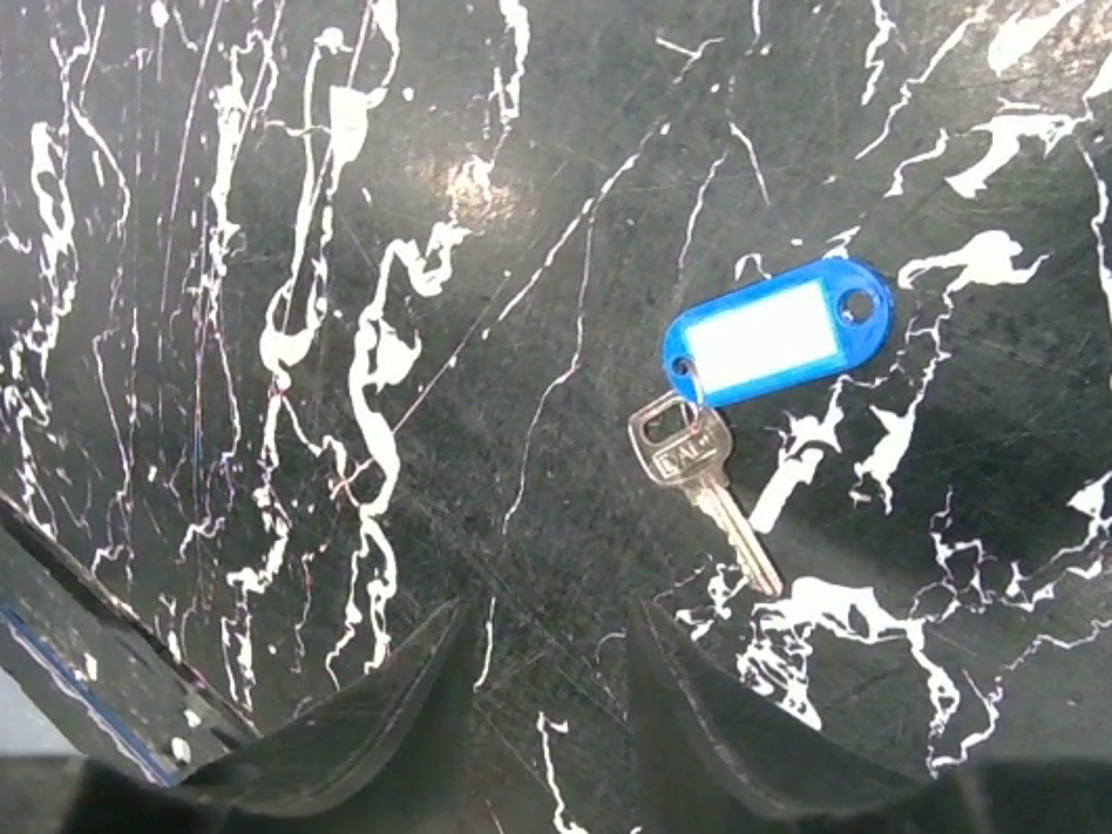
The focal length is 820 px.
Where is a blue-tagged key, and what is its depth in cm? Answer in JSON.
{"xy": [811, 323], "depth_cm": 16.2}
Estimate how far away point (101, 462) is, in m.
0.351
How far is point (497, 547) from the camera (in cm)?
23.7
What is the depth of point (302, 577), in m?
0.296
